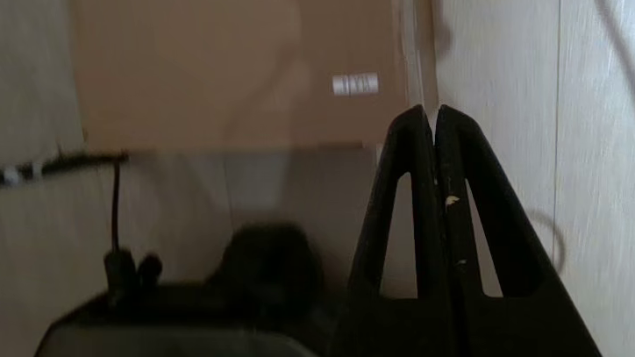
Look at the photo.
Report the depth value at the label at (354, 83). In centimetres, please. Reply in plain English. The distance between the lens and the label at (354, 83) is 48.4 cm.
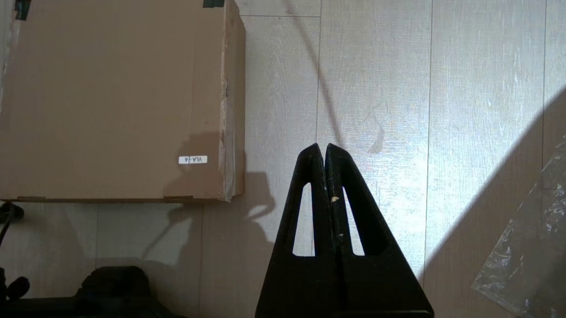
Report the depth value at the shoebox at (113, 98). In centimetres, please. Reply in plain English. The distance between the lens and the shoebox at (113, 98) is 49.1 cm.
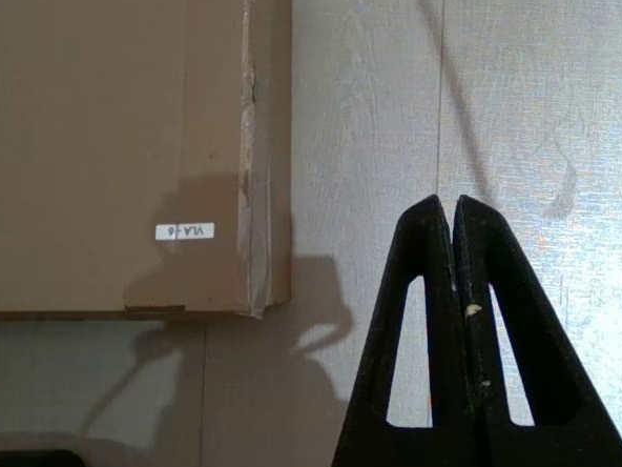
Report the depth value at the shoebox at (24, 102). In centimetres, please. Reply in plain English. The distance between the lens and the shoebox at (24, 102) is 51.1 cm.
